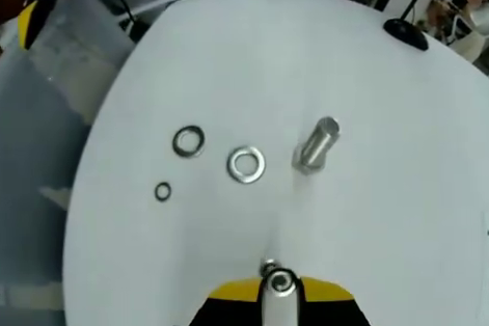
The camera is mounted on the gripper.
Looking through the back of a transparency of this image, is the small washer at pixel x=244, y=151 on the left or right of the black mouse?
right
A crop window is centered on the small washer at pixel x=244, y=151. To re-center it on the black mouse, which way should it slide, left or right?
right
